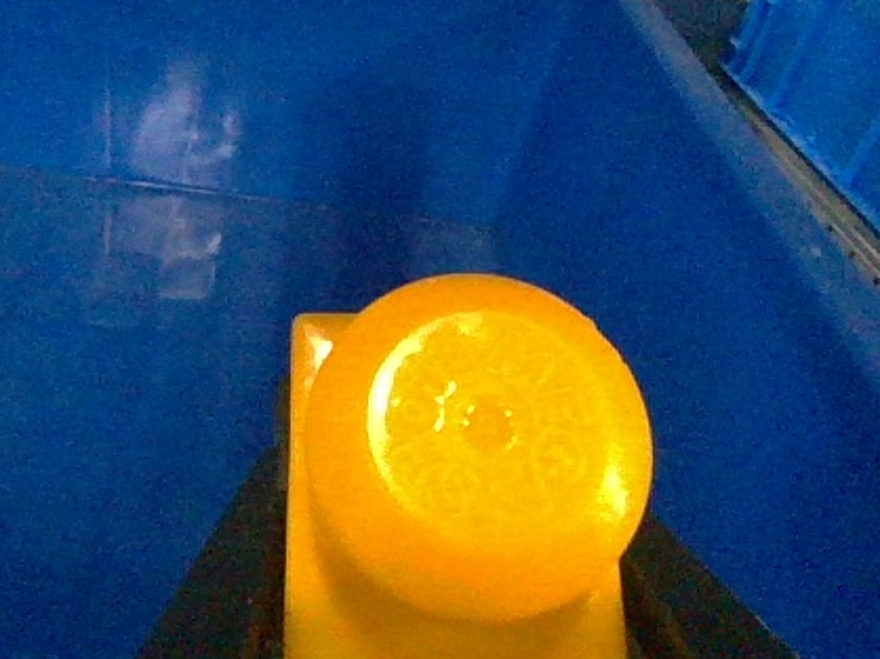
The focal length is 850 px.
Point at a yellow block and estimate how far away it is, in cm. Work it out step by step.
Pixel: (474, 453)
Edges: (288, 524), (631, 534)
Apparent size = √((631 − 288)² + (534 − 524)²) = 343 px
Real size ≈ 2.9 cm
Distance from the camera = focal length × real size / apparent size = 850 × 2.9 / 343 = 7.2 cm
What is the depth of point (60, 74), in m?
0.454
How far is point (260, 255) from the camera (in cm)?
46.1
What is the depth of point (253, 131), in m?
0.475
